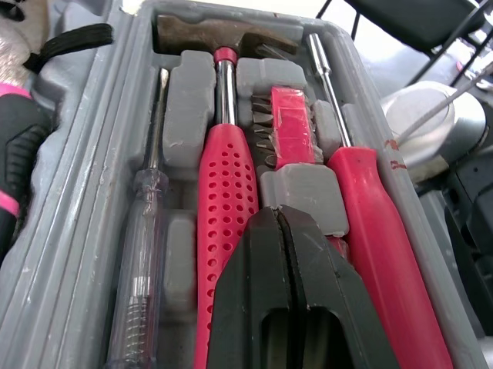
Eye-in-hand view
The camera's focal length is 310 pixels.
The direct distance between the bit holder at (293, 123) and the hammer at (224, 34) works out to 0.063 m.
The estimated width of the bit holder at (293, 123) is 0.025 m.
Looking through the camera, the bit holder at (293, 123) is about 0.126 m away.
